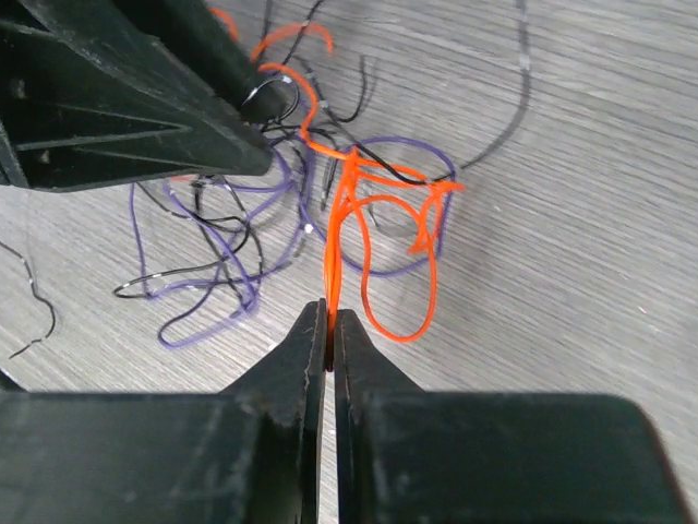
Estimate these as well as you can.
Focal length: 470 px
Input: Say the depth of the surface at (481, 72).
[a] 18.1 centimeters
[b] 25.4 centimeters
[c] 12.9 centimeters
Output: [a]
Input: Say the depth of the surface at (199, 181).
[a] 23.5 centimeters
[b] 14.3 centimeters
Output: [a]
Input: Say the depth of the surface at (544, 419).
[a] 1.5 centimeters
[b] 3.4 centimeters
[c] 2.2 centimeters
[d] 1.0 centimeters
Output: [b]
